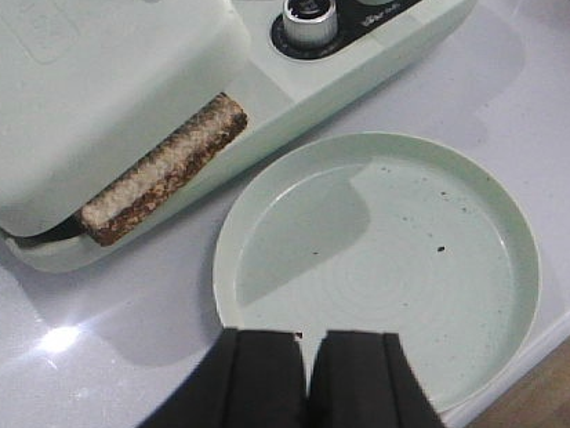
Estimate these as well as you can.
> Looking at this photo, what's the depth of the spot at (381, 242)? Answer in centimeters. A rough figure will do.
41 cm
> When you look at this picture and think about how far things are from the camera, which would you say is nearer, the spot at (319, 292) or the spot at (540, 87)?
the spot at (319, 292)
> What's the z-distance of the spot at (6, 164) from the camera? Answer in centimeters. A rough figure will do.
33 cm
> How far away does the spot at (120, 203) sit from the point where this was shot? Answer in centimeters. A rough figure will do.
35 cm
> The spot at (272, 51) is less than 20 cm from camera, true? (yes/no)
no
